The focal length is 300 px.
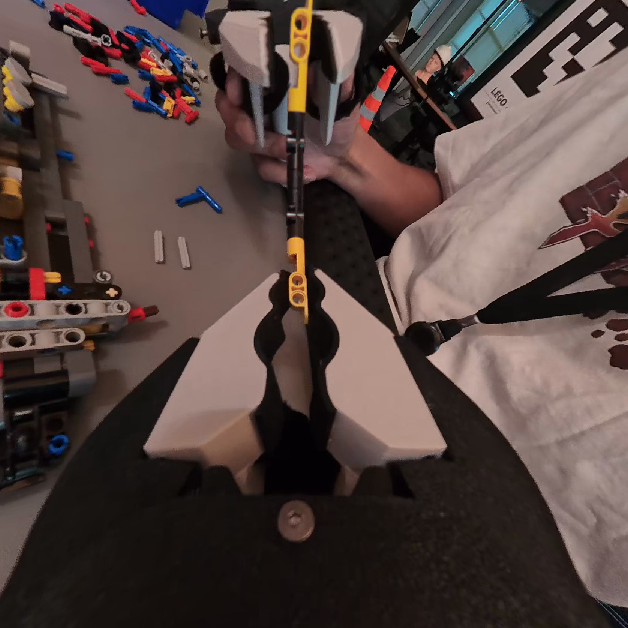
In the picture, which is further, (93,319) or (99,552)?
(93,319)

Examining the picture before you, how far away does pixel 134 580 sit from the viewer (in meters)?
0.042

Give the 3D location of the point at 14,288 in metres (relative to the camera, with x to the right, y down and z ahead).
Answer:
(-0.114, -0.010, 0.109)

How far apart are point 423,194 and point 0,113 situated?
37.4 cm

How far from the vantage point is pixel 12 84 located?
0.128 m

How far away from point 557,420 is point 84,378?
29.0 centimetres

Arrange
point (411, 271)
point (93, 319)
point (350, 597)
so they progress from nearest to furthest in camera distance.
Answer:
point (350, 597) → point (93, 319) → point (411, 271)

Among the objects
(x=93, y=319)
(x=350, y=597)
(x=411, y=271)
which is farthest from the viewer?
(x=411, y=271)

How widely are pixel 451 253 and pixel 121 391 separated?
0.971 feet

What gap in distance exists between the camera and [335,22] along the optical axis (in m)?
0.142

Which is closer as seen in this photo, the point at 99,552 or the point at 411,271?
the point at 99,552

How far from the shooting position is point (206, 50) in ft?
1.188

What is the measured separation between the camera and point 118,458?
0.061m

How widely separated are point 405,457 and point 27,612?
0.215ft

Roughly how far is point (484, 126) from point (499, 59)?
16.29 inches

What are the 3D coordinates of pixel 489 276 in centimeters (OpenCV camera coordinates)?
(16.0, -3.5, 28.7)

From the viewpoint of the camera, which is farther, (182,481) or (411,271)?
(411,271)

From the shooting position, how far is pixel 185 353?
8.8 cm

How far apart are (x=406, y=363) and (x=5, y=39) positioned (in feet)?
1.021

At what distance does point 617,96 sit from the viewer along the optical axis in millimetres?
259

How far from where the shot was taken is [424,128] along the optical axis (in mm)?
3110

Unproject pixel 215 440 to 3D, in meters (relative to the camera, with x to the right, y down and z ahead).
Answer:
(-0.022, 0.027, 0.065)

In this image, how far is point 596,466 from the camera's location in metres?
0.210
